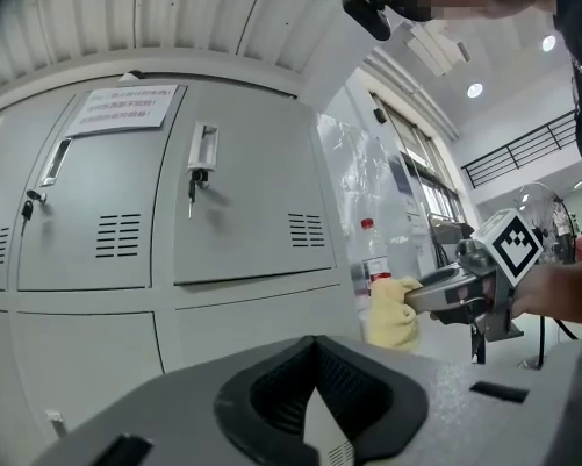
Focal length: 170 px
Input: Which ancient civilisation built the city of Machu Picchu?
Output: Machu Picchu was built by the Inca civilisation.
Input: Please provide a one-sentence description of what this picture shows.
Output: A low, wide-angle view shows grey metal lockers in an indoor space, with a hand-held gripper on the right grasping a soft yellow item.
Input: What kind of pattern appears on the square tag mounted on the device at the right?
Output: A blocky black-and-white pattern
Input: What's the as-the-crow-flies distance from the cloth at (390, 314) to the locker doors at (225, 213)? Roughly is fine.
Output: 264 mm.
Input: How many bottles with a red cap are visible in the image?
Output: One bottle
Input: Which of these two is further from the camera: the locker doors at (225, 213), the cloth at (390, 314)?
Output: The locker doors.
Input: Which one is more distant from the lens: the point at (200, 136) or the point at (414, 108)?
Output: The point at (414, 108).
